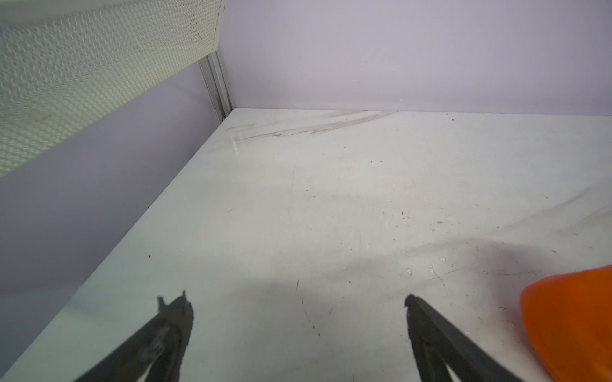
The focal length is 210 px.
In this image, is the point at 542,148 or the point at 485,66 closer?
the point at 542,148

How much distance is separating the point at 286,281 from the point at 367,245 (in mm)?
82

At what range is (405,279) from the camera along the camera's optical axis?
0.593ft

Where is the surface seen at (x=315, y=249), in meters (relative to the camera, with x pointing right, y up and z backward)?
(0.014, -0.055, -0.207)

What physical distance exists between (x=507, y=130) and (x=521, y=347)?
0.937ft

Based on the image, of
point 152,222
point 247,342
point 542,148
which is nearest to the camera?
point 247,342

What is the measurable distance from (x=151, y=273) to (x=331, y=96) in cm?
37.4

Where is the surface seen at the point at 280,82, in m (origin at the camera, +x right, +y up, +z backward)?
(-0.040, 0.191, -0.416)

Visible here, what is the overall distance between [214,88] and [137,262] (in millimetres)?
334

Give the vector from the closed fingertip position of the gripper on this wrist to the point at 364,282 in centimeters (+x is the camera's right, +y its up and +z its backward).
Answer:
(5.5, -2.3, -8.8)

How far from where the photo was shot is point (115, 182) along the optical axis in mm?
268

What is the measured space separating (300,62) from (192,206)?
0.29 meters

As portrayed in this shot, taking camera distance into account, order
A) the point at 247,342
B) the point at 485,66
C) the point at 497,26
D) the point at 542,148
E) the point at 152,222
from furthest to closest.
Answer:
1. the point at 485,66
2. the point at 497,26
3. the point at 542,148
4. the point at 152,222
5. the point at 247,342

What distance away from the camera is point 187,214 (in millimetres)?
253

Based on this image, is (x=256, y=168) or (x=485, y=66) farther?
(x=485, y=66)

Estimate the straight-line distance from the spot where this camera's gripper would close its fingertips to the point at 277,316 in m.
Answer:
0.09

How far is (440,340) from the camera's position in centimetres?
7.3

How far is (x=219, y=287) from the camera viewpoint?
19.0 cm

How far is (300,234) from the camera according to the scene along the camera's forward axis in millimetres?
220

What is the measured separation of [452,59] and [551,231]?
26.1cm

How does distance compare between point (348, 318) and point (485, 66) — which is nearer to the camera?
point (348, 318)

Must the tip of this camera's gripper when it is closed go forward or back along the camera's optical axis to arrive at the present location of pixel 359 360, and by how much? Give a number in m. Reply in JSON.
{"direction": "forward", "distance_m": 0.053}

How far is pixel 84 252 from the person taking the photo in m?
0.24

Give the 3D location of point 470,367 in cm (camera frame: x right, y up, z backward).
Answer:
(4.8, -4.8, -6.1)

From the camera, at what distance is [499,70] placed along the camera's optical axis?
32.8 centimetres

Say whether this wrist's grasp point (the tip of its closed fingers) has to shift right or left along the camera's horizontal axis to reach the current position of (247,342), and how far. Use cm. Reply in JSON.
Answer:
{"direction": "left", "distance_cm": 3.9}

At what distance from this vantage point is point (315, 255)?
0.665 ft
